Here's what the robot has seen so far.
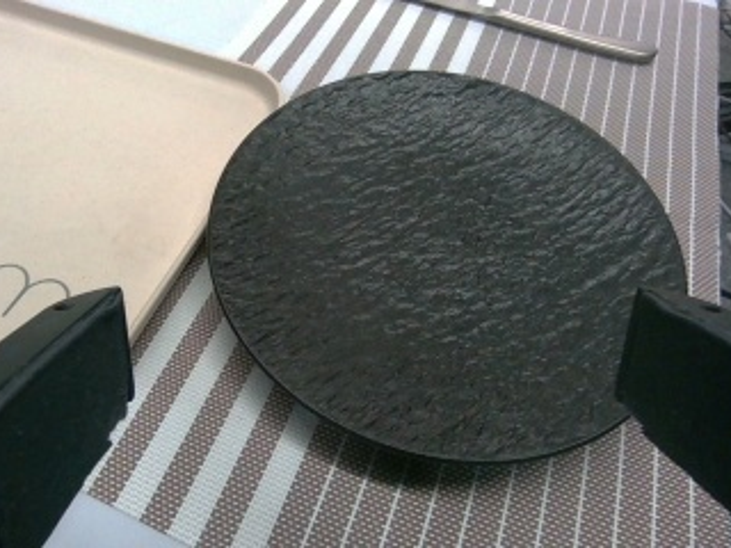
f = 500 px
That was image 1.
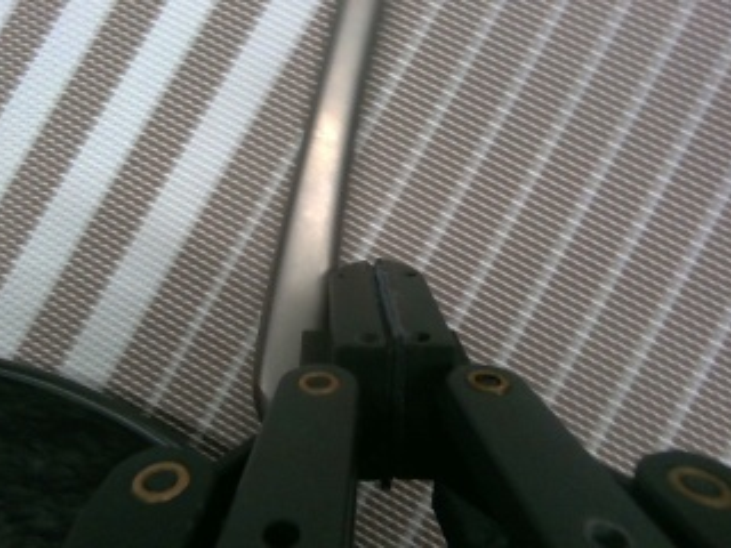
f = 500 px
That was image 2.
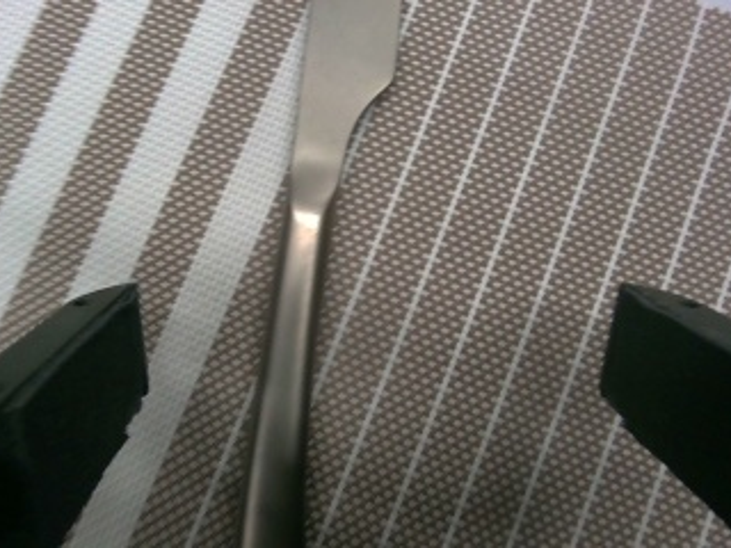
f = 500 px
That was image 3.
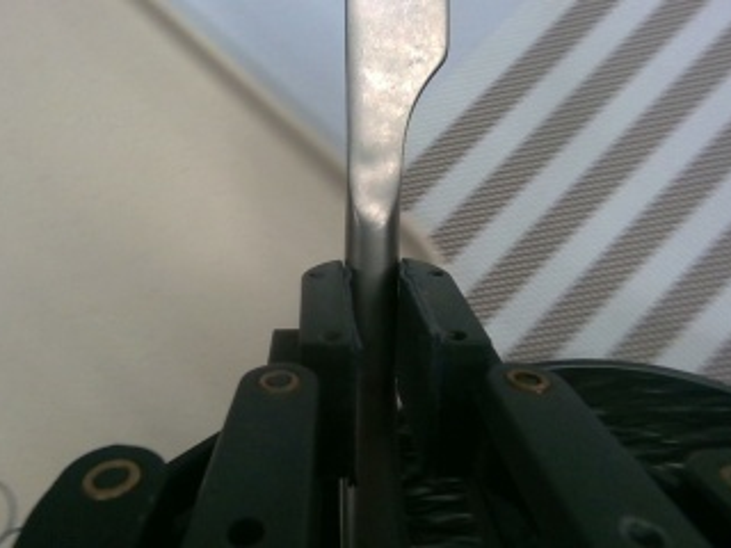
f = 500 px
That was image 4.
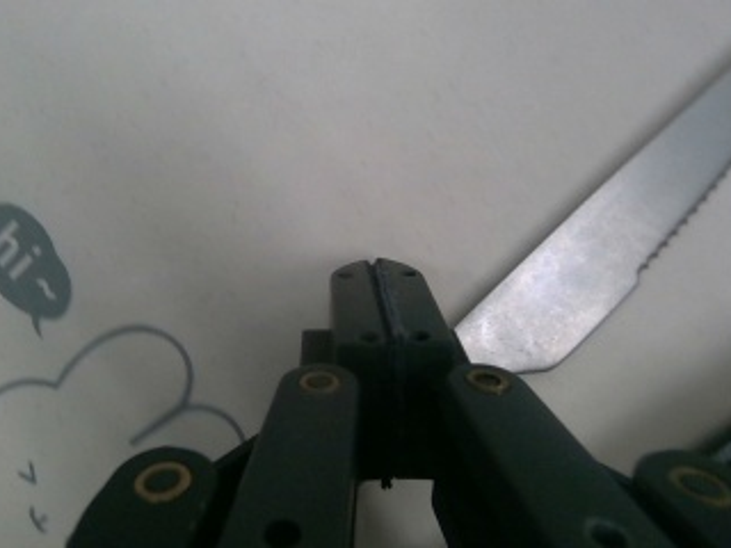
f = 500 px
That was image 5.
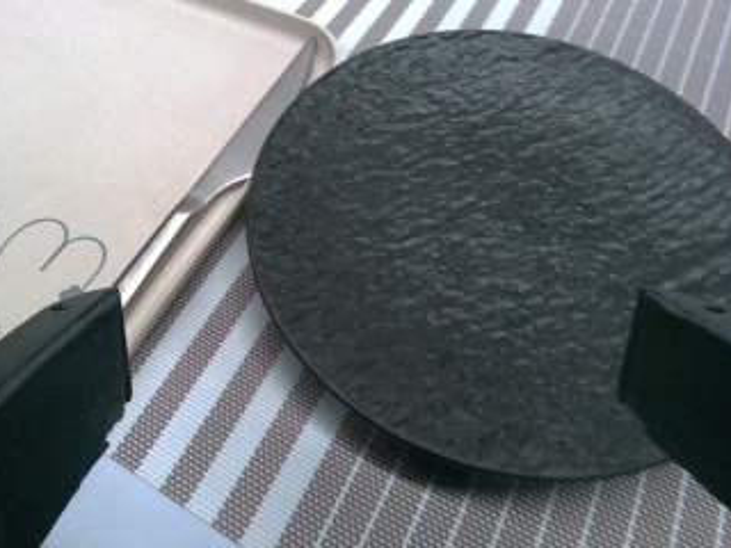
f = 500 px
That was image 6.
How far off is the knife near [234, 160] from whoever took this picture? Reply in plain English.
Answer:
I'd estimate 23.7 cm.
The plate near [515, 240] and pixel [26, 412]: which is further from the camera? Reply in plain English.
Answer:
The plate near [515, 240], I'd say.
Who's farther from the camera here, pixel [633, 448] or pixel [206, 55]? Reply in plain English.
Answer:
Farther: pixel [206, 55]
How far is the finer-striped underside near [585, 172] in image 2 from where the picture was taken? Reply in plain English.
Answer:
About 11.5 cm.
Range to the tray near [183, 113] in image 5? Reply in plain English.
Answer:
11.7 cm or so.
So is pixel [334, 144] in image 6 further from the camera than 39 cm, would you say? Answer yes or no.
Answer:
no
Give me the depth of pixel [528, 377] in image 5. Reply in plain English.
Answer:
Pixel [528, 377] in image 5 sits about 11.5 cm away.
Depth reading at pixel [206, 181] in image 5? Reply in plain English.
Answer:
11.6 cm from the camera.
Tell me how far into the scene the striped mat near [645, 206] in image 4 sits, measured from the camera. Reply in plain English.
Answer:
The depth is 17.4 cm.
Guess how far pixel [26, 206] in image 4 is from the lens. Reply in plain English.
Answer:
I'd say 17.9 cm.
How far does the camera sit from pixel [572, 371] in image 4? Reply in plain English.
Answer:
About 14.2 cm.
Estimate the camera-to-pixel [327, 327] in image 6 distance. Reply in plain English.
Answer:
The depth is 17.9 cm.
